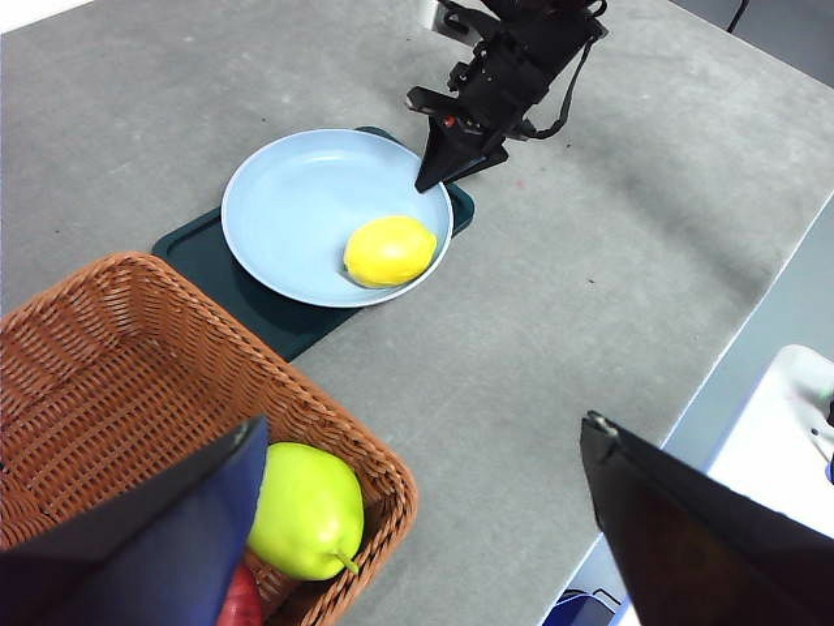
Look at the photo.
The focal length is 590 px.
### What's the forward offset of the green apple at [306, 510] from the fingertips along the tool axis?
6 in.

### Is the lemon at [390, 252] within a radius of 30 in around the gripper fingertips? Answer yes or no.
yes

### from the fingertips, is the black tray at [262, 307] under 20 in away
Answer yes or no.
yes

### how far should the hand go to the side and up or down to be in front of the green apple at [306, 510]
About 3 in left and 6 in down.

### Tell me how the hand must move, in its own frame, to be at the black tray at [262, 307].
Shift 5 in left, 4 in down and 14 in forward.

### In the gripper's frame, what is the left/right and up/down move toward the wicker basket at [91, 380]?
Shift 10 in left and 5 in down.

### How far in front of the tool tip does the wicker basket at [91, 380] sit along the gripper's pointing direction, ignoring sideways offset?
11 in along the approach axis.

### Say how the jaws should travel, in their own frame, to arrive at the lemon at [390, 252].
In the gripper's frame, the offset from the fingertips to the lemon at [390, 252] is 1 in left, 2 in down and 14 in forward.

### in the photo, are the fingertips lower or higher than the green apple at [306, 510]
In the photo, the fingertips appear higher than the green apple at [306, 510].

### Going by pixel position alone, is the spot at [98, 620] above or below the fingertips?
In the picture, the spot at [98, 620] is below the fingertips.

